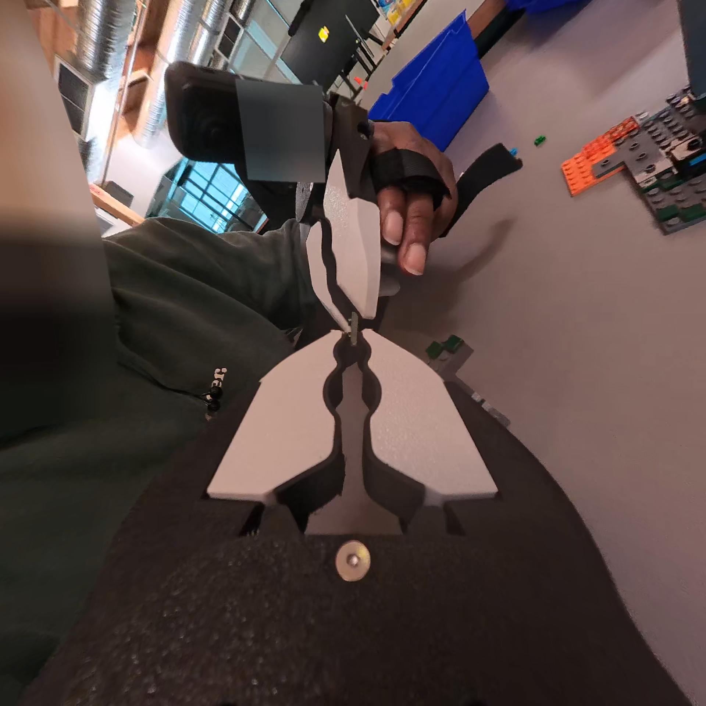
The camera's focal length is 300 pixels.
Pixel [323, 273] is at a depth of 6.8in.
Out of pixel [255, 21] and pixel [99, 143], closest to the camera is pixel [99, 143].
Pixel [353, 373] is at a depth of 13.4in.
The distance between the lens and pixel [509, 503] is 2.4in.
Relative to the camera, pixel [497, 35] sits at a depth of 22.2in.
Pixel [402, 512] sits 2.8in from the camera.
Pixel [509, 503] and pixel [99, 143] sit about 212.0in from each other.
